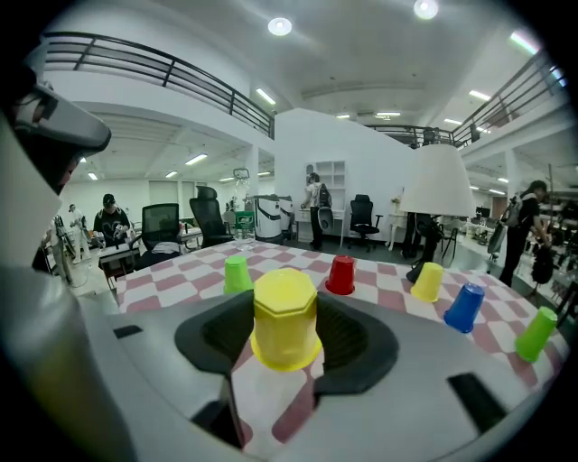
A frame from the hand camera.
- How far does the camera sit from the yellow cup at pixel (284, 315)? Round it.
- 7 centimeters
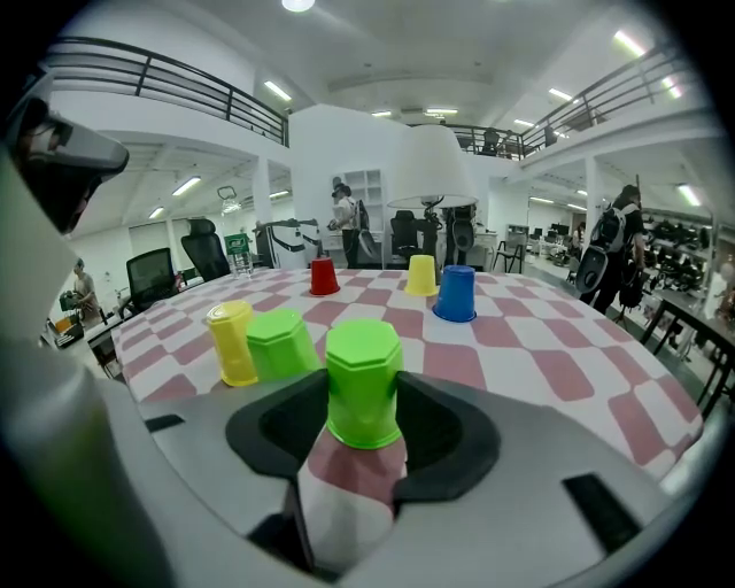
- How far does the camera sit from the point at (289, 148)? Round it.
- 305 centimeters
